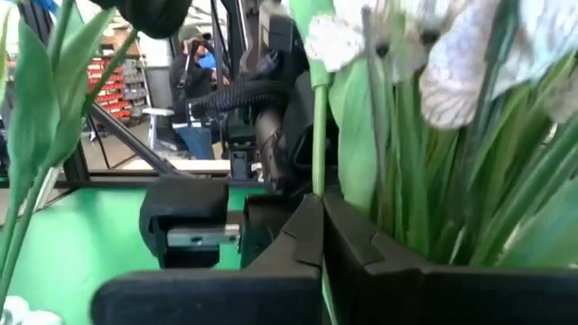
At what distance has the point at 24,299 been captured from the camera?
0.336m

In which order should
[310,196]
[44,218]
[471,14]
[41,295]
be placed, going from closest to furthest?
[471,14] → [310,196] → [41,295] → [44,218]

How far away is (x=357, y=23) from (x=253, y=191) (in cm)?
52.4

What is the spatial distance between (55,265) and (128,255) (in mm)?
91

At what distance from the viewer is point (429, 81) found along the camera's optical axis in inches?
3.43

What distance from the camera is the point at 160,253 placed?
0.473 feet

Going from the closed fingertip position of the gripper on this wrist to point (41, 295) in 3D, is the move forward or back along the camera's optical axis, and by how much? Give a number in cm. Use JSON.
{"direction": "forward", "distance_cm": 23.1}

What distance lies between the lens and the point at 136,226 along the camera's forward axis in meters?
0.492

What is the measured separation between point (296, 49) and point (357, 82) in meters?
0.103

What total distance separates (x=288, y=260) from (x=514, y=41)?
82 millimetres

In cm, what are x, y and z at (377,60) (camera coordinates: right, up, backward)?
(2.8, 3.1, -9.1)

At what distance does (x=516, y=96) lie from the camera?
82mm

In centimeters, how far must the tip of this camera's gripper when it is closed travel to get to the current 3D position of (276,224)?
4.6

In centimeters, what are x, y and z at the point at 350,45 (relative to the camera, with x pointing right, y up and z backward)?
(2.1, 3.8, -9.5)

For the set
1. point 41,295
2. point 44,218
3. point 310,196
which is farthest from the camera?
point 44,218

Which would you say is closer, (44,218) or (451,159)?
(451,159)

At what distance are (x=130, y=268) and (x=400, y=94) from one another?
1.368ft

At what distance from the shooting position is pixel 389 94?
9.3 centimetres

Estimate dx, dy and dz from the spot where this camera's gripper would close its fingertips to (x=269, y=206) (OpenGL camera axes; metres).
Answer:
(-0.020, -0.006, -0.053)

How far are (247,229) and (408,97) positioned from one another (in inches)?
4.08

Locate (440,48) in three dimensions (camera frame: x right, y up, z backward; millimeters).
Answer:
(44, 33, -84)

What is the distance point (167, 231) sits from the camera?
141mm

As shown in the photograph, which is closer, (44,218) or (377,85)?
(377,85)

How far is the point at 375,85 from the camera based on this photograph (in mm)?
94

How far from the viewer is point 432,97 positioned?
88 millimetres

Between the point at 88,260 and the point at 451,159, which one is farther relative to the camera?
the point at 88,260

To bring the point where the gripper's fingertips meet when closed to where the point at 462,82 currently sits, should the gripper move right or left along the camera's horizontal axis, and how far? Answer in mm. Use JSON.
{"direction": "right", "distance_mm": 40}
